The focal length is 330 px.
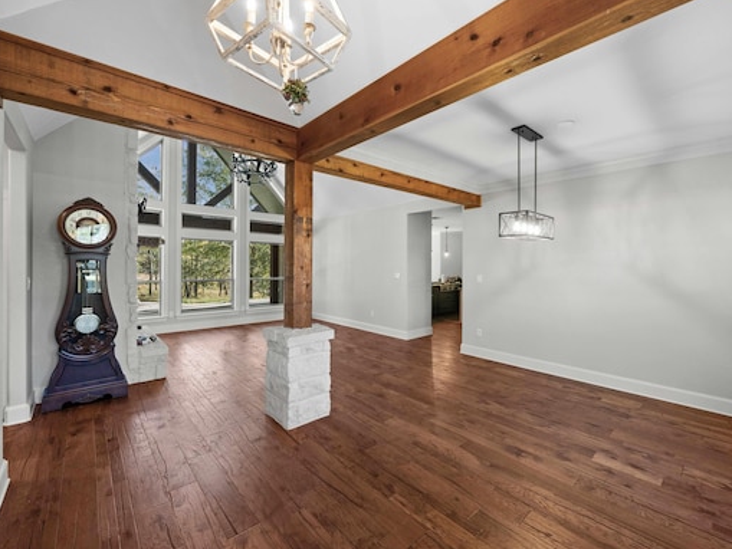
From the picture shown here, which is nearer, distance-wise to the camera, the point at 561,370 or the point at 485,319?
the point at 561,370

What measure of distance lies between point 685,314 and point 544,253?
1513mm

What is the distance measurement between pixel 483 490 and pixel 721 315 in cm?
311

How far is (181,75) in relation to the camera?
2338mm

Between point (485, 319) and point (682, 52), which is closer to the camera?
point (682, 52)

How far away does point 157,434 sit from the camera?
2680 millimetres

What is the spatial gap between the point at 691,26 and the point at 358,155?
105 inches

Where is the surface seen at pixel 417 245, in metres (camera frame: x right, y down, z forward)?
(1.01, -0.59, 6.45)

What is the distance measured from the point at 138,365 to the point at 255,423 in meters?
1.85

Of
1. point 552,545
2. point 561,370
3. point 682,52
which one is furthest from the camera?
point 561,370

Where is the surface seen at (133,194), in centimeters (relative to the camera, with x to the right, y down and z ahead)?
(-265, -91, 368)

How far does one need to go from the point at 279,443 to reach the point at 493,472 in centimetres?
158

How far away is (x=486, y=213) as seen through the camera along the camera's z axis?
501cm

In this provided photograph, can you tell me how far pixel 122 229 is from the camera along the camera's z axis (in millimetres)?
3605

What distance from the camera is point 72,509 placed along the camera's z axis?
186cm

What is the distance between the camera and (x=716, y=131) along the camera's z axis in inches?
115

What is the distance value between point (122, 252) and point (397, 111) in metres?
3.39

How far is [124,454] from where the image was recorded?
2.39 metres

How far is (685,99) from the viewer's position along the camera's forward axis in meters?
2.48

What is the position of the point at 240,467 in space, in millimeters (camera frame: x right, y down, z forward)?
(-861, 1321, 2263)

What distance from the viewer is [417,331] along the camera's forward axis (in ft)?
21.0

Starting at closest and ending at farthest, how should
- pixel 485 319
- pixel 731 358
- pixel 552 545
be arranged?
1. pixel 552 545
2. pixel 731 358
3. pixel 485 319
